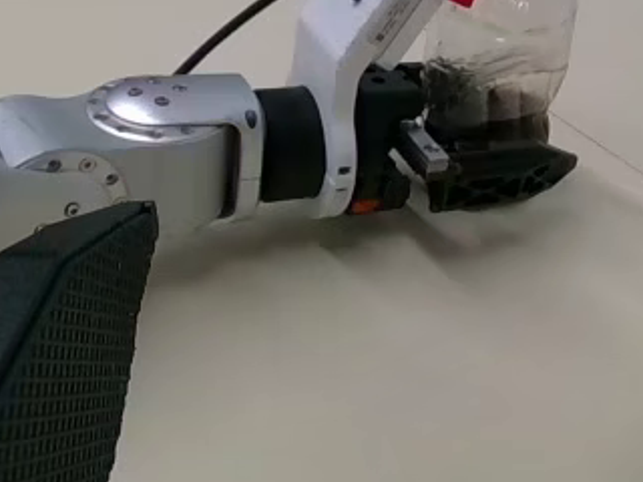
Q1. How far away does the point at (459, 181) sit from the point where this was shot? Tell me briefly.
A1. Approximately 13.5 in.

Q2. From the viewpoint of this shot, is the point at (523, 49) under 20 in away?
A2. yes

Q3. distance from camera to the point at (292, 250)? Tell me briefly.
A3. I'd estimate 14.2 in.

Q4. Please give distance of the point at (523, 49) from the point at (565, 3). Tell me briefly.
A4. That's roughly 1.1 in.

Q5. I want to know how far the point at (17, 428) is from the point at (459, 181). Tell me briefly.
A5. About 11.5 in, straight-line.

Q6. What's the distance from my viewpoint to the point at (571, 282)? Tell me briefly.
A6. It's about 13.7 in away.

Q7. the camera and the point at (437, 141) less than 25 in apart?
A7. yes

Q8. Need depth of the point at (17, 428) from the camera. Tell me briefly.
A8. It's roughly 2.6 in from the lens.

